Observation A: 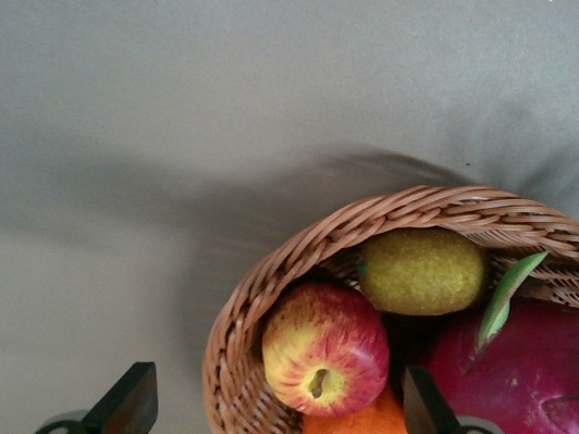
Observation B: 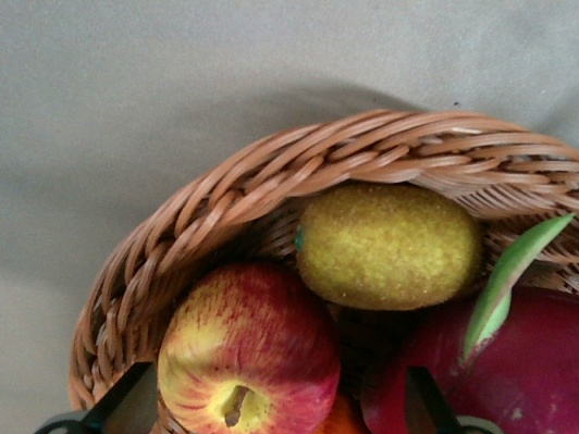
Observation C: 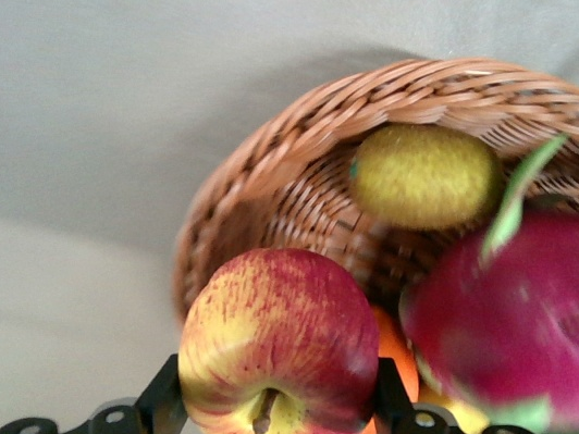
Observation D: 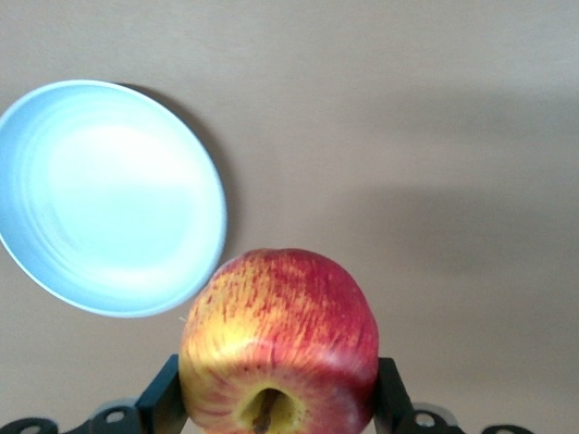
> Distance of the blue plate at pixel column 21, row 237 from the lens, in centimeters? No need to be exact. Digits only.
37
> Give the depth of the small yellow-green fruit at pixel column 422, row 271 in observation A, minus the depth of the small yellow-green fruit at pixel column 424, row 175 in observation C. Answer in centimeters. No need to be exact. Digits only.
3
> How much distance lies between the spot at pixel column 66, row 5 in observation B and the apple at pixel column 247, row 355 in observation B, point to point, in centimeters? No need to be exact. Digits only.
15
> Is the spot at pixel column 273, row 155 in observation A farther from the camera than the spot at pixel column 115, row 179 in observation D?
No.
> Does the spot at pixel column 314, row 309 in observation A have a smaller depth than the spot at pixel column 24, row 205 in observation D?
Yes.
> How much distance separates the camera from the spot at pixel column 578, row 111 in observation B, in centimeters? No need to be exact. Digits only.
18
